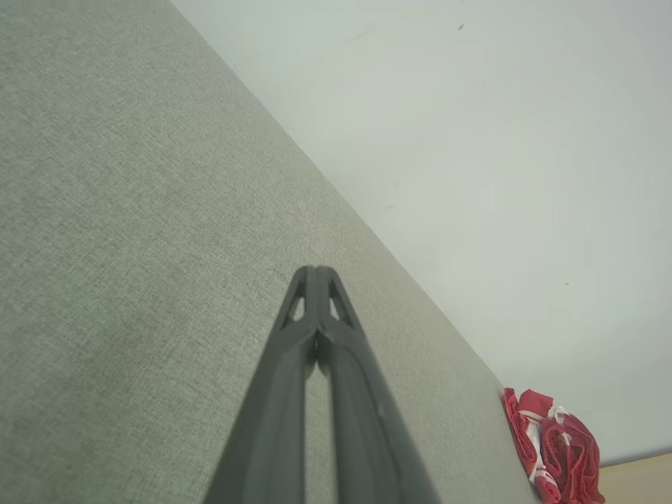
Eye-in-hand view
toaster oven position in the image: Not visible.
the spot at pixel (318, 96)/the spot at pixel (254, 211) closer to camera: The spot at pixel (254, 211).
